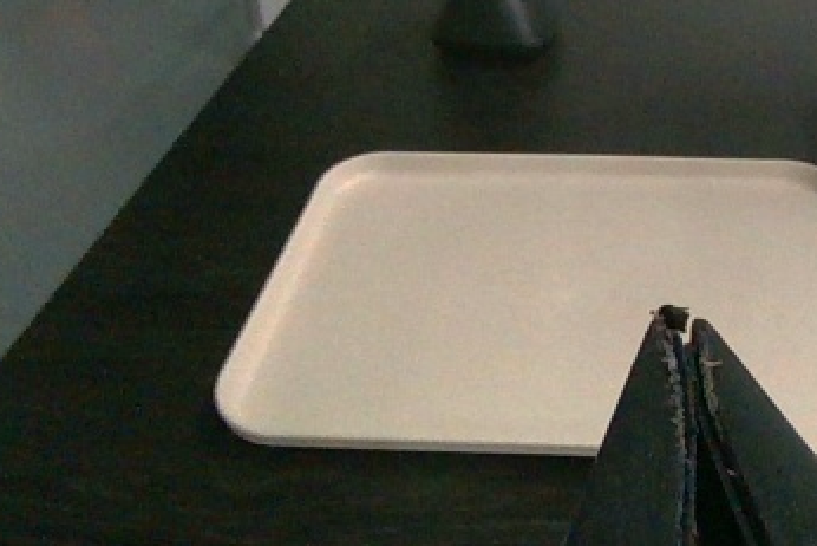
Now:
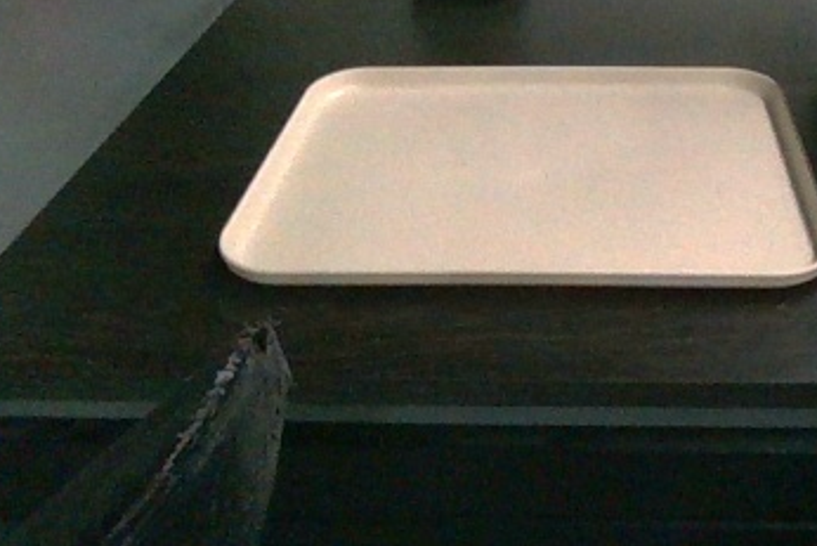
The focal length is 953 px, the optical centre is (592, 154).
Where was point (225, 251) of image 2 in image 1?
[221, 401]
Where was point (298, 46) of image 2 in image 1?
[313, 112]
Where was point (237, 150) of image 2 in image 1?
[242, 253]
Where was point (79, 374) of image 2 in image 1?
out of view
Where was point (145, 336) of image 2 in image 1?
[129, 512]
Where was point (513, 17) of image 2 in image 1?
[547, 79]
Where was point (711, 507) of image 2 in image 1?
out of view
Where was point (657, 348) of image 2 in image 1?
out of view
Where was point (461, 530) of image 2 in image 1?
out of view
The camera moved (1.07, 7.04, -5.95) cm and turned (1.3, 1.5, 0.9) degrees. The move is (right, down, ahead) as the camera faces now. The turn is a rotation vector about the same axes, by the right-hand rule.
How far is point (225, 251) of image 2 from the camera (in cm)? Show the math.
In image 1: (221, 401)
Lens distortion: small
Corrected for the turn = (221, 401) rotated by (-1.3, -1.5, -0.9) degrees = (194, 433)
Parallax in y = 433 − 251 = 182 px
Pixels from centre = 433 − 154 = 279 px
Depth = (focal length × move down − pixels from centre × move ahead) ÷ parallax = (953 × 7.04 − 279 × (-5.95)) ÷ 182 = (6709.12 − (-1660.05)) ÷ 182 = 8369.17 ÷ 182 = 46.0 cm
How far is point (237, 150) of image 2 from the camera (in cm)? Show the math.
In image 1: (242, 253)
Lens distortion: small
Corrected for the turn = (242, 253) rotated by (-1.3, -1.5, -0.9) degrees = (214, 282)
Parallax in y = 282 − 150 = 132 px
Pixels from centre = 282 − 154 = 128 px
Depth = (focal length × move down − pixels from centre × move ahead) ÷ parallax = (953 × 7.04 − 128 × (-5.95)) ÷ 132 = (6709.12 − (-761.6)) ÷ 132 = 7470.72 ÷ 132 = 56.6 cm
